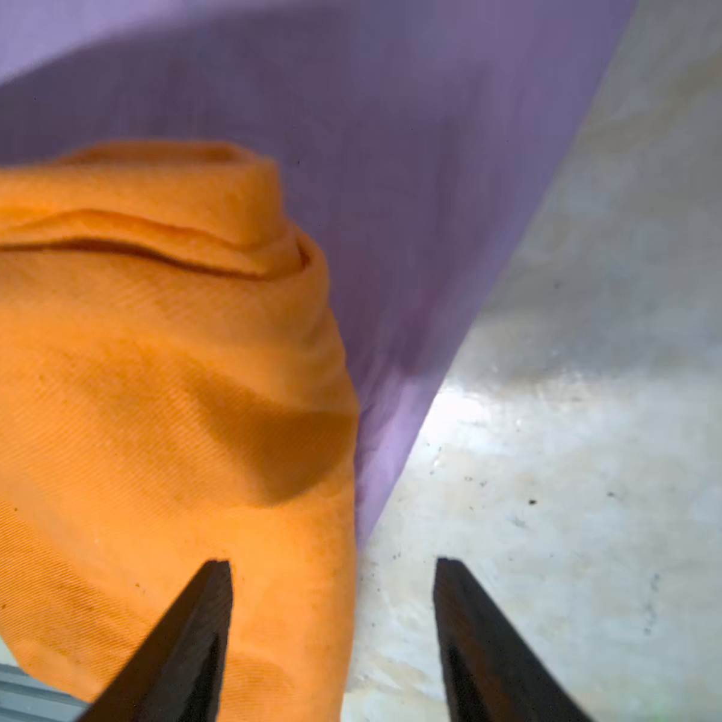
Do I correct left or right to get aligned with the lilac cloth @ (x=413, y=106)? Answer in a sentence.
In this image, the lilac cloth @ (x=413, y=106) sits on the gripper's right.
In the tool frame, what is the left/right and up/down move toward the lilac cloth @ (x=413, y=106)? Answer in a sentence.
Aligning the claw with the lilac cloth @ (x=413, y=106) in gripper coordinates takes 2.5 centimetres right and 9.5 centimetres up.
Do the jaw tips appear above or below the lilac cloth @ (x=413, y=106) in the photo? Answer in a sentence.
The jaw tips appear below the lilac cloth @ (x=413, y=106) in the photo.
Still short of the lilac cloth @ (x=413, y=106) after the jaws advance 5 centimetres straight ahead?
yes
